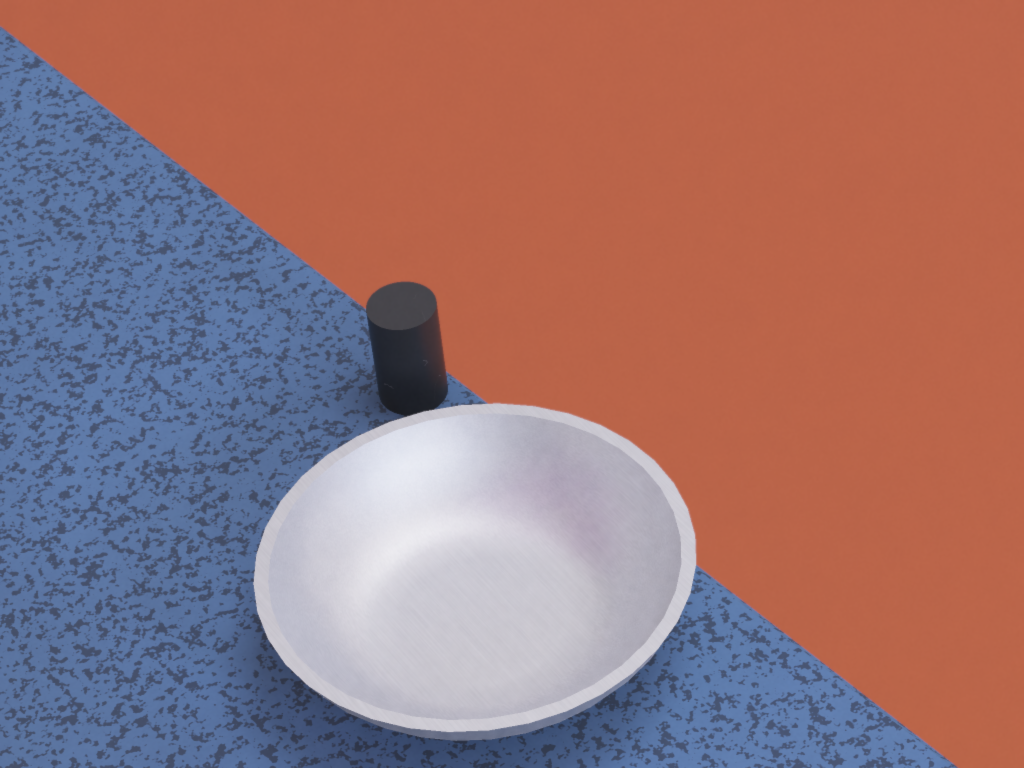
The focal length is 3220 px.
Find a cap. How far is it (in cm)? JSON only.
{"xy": [407, 348], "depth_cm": 71.2}
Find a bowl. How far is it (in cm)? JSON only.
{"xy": [475, 570], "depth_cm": 68.6}
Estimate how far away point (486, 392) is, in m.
1.619
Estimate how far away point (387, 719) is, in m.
0.634
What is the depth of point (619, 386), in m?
1.614
